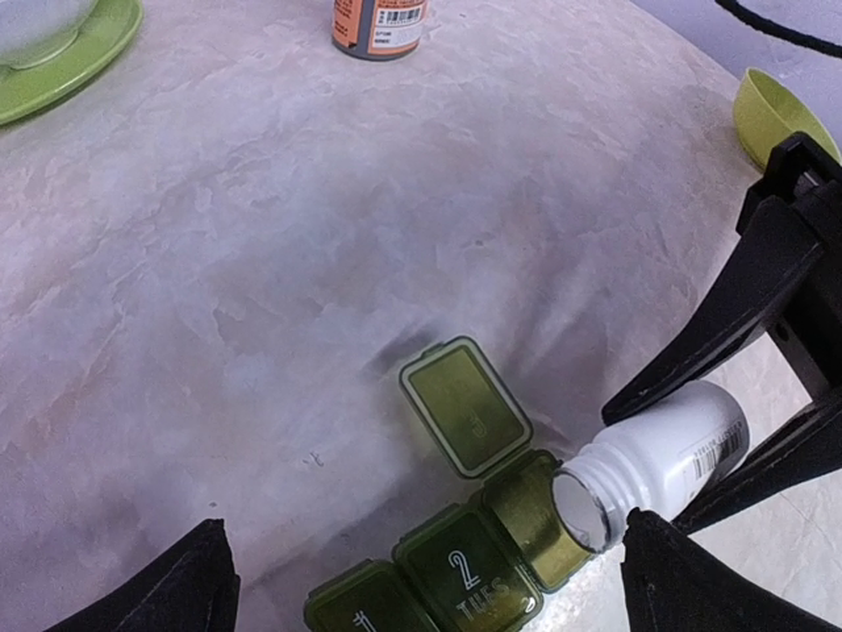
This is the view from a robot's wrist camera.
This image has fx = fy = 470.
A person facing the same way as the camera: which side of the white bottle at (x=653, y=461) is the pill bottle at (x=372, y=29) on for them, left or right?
left
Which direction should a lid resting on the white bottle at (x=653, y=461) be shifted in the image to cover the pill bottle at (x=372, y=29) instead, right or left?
left
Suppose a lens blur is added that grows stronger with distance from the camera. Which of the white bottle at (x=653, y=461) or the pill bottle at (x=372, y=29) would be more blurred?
the pill bottle
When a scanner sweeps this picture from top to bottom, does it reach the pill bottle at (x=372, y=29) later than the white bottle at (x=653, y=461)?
no
